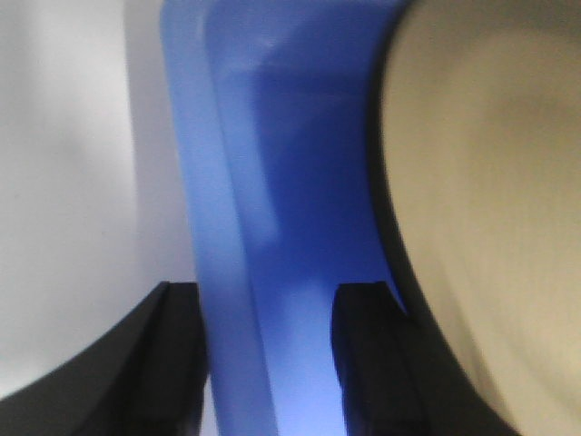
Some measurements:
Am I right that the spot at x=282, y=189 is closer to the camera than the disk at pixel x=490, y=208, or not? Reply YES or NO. NO
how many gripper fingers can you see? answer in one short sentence there are two gripper fingers in view.
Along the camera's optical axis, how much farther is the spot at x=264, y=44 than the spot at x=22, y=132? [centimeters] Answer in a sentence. Depth difference is 3.3 centimeters.
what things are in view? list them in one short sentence there's a blue tray-like thing with a raised edge, a big rounded beige object with a dark rim, a pale surface and the gripper's dark fingers.
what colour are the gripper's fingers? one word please black
